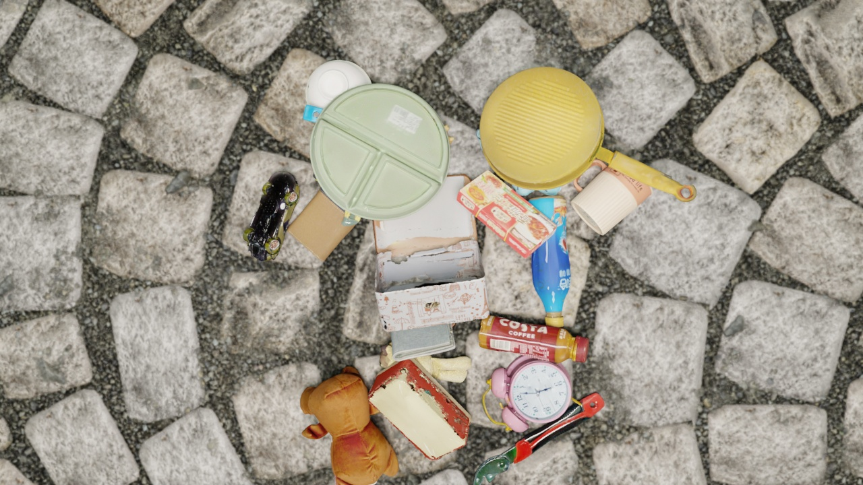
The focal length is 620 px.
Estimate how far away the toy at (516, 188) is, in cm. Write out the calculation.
Edges: (475, 135), (559, 193)
Physical span: about 17.2 cm
Span in pixels = sqrt((559 - 475)^2 + (193 - 135)^2) = 102 px
Depth = focal length * physical span / span in pixels = 620 * 17.2 / 102 = 104.5 cm
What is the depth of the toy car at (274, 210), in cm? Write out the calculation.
Edges: (289, 172), (254, 257)
Physical span: about 15.7 cm
Span in pixels = sqrt((289 - 254)^2 + (257 - 172)^2) = 92 px
Depth = focal length * physical span / span in pixels = 620 * 15.7 / 92 = 105.8 cm
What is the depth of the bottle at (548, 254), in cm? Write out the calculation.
Edges: (547, 196), (554, 326)
Physical span: about 22.0 cm
Span in pixels = sqrt((554 - 547)^2 + (326 - 196)^2) = 130 px
Depth = focal length * physical span / span in pixels = 620 * 22.0 / 130 = 104.9 cm
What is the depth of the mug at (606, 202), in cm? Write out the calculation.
Edges: (641, 182), (593, 231)
Physical span: about 11.4 cm
Span in pixels = sqrt((641 - 593)^2 + (231 - 182)^2) = 69 px
Depth = focal length * physical span / span in pixels = 620 * 11.4 / 69 = 102.4 cm
